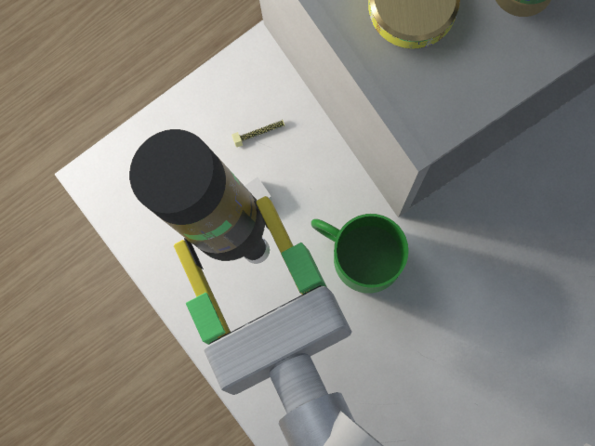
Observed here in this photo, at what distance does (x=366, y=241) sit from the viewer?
1446 mm

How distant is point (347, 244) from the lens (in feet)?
4.744

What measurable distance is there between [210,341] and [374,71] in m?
0.302

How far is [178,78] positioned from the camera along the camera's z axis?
7.243 ft

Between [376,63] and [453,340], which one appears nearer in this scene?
[376,63]

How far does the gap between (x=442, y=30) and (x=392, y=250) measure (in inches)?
15.70

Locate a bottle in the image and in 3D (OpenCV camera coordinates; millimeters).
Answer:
[198, 196], at (-84, -23, 1013)

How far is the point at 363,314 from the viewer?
143.9 centimetres

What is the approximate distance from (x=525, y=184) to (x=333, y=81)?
0.327 meters

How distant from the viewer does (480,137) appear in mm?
1447

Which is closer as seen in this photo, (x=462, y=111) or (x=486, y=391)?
(x=462, y=111)

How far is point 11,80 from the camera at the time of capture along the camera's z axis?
2215mm

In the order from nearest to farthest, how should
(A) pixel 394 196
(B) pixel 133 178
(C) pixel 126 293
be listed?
(B) pixel 133 178 → (A) pixel 394 196 → (C) pixel 126 293

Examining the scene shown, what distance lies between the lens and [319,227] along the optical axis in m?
1.375

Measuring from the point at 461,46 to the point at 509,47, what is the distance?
45 millimetres

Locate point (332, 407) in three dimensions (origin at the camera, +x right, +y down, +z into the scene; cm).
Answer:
(3.1, 16.6, 107.1)

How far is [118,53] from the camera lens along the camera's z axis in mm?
2217

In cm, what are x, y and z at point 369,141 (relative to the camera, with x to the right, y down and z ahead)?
(7.8, -8.8, 128.6)
